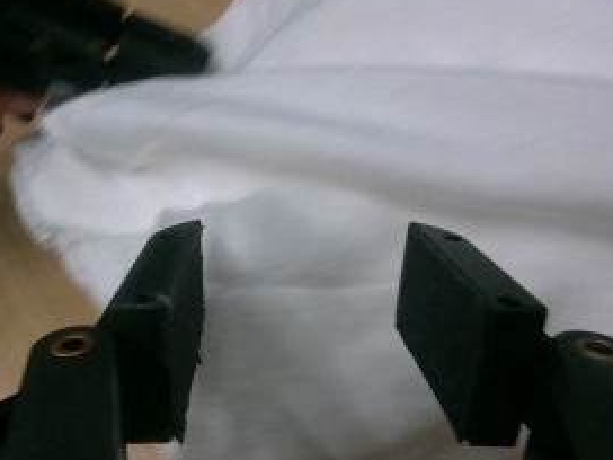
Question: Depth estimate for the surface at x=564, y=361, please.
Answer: I'd estimate 0.068 metres.

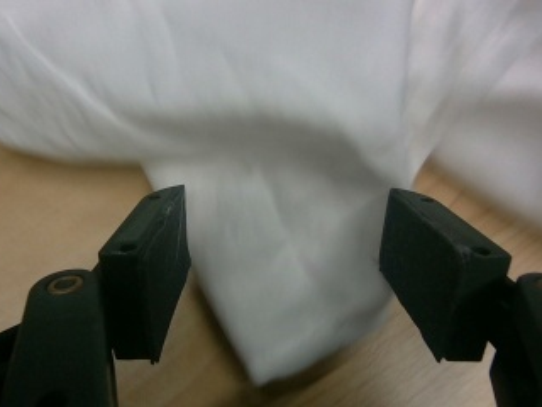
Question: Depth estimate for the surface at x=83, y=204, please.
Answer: I'd estimate 0.121 metres.

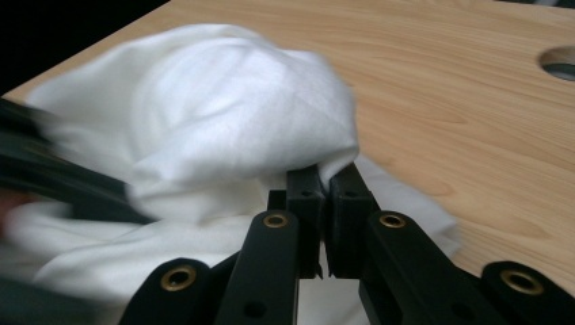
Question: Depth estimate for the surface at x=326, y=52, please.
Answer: I'd estimate 0.318 metres.

